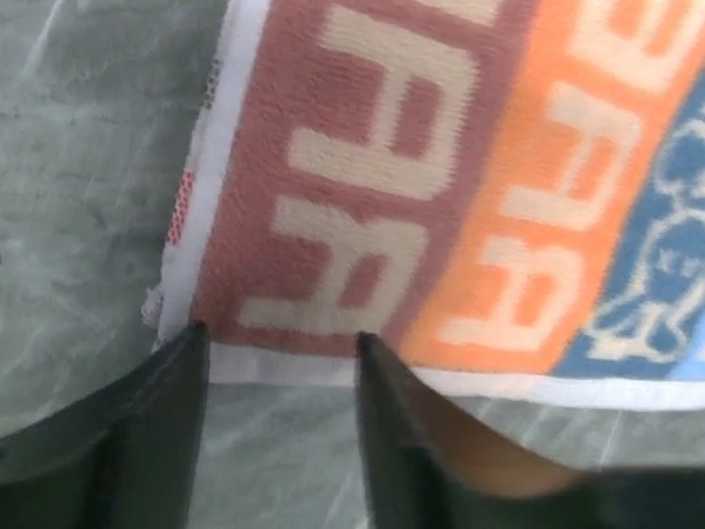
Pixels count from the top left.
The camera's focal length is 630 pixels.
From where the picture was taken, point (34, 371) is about 0.14 m away.
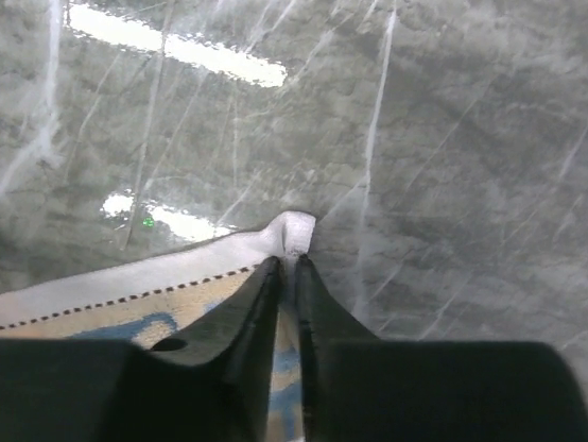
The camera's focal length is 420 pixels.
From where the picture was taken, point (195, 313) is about 0.16 m away.
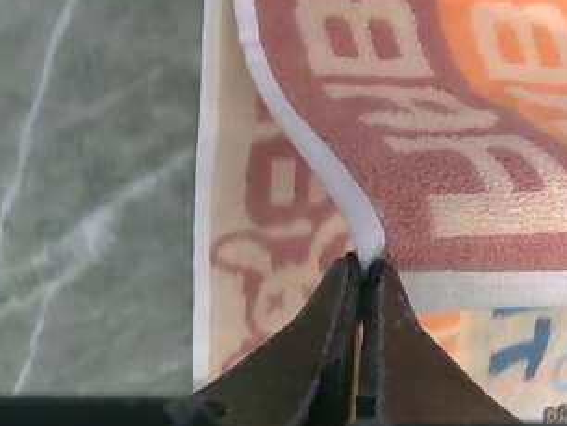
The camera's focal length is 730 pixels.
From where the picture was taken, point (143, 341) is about 0.27 m away.
